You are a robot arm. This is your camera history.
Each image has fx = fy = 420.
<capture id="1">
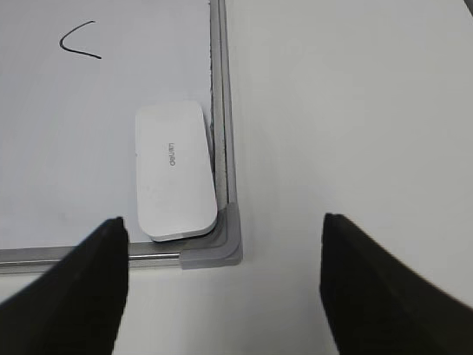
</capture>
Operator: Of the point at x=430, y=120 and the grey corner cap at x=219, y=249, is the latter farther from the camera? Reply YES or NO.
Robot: NO
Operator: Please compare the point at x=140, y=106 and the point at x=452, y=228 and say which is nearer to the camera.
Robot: The point at x=452, y=228
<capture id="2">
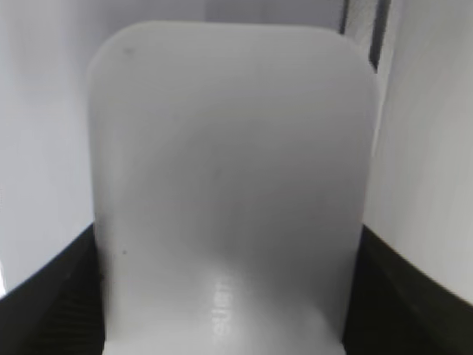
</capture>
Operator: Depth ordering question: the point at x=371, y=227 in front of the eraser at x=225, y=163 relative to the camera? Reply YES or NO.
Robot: NO
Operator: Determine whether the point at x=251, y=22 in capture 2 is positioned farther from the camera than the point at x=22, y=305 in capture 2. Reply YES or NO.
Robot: YES
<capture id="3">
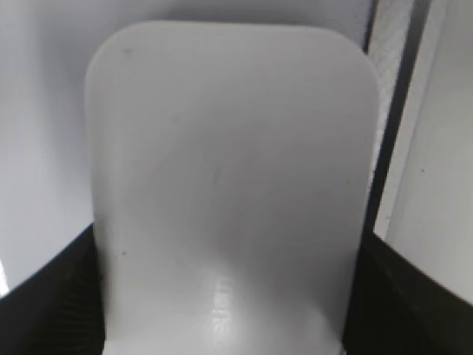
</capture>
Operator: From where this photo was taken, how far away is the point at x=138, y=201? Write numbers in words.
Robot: Nine centimetres
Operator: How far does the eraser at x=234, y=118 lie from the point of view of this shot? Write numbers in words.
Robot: Nine centimetres
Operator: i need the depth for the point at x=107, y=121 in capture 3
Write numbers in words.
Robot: Nine centimetres
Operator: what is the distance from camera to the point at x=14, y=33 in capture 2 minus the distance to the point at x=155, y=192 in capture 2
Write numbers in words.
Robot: Five centimetres
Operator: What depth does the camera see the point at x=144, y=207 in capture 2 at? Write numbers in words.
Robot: Nine centimetres
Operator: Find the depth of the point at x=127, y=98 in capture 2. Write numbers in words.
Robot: Nine centimetres
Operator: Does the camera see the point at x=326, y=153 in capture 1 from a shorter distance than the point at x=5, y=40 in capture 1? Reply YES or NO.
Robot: YES
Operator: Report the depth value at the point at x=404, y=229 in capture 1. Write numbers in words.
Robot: Thirty-five centimetres
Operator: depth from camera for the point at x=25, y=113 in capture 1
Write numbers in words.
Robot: Forty-one centimetres
